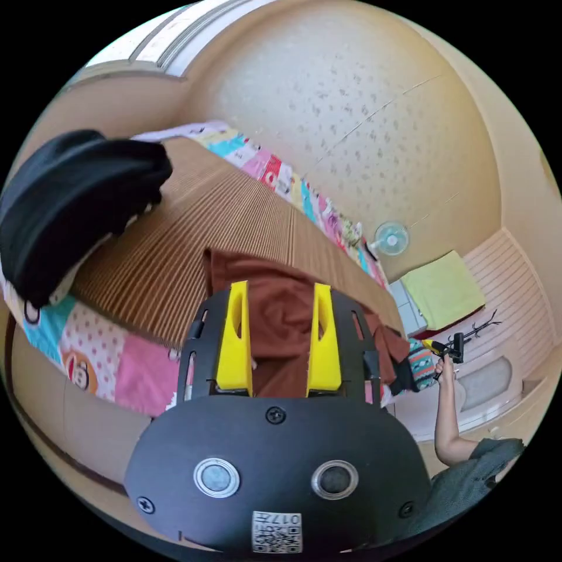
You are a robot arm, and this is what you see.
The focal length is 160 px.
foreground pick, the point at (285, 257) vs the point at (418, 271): the point at (285, 257)
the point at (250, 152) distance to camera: 0.859m
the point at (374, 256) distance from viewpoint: 1.474m
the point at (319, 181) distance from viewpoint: 1.258m
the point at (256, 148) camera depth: 0.961m
